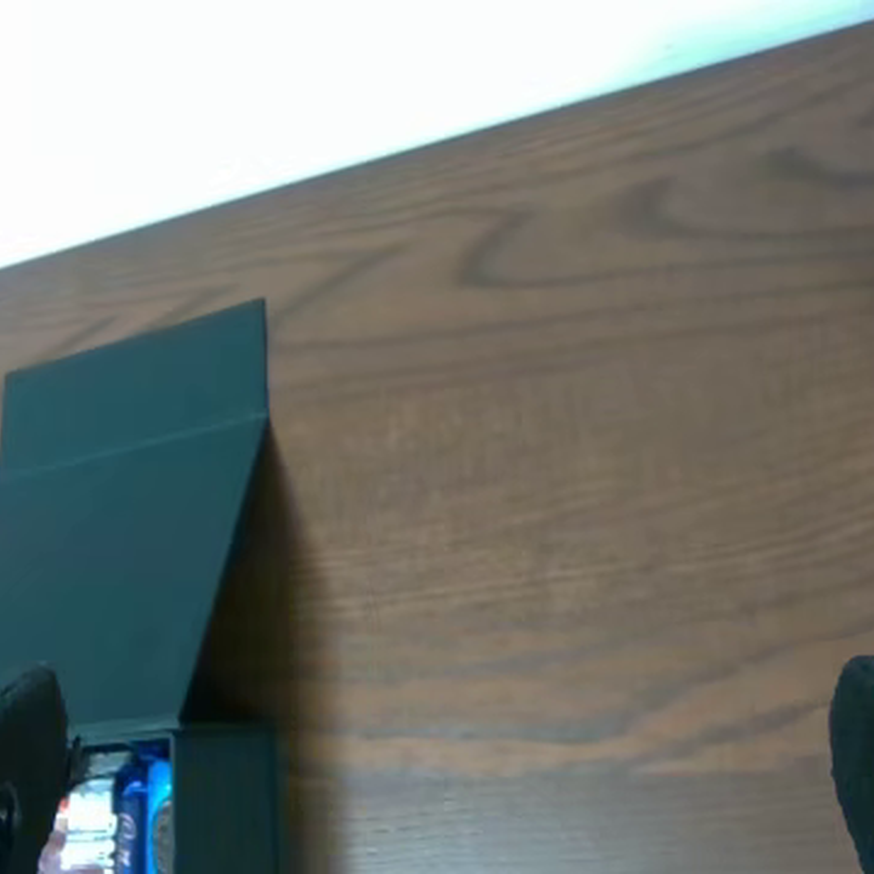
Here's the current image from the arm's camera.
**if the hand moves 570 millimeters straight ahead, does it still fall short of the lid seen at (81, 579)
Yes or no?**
No

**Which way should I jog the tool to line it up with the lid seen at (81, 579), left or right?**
Left

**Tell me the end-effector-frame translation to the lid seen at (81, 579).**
184 millimeters left, 165 millimeters down, 263 millimeters forward

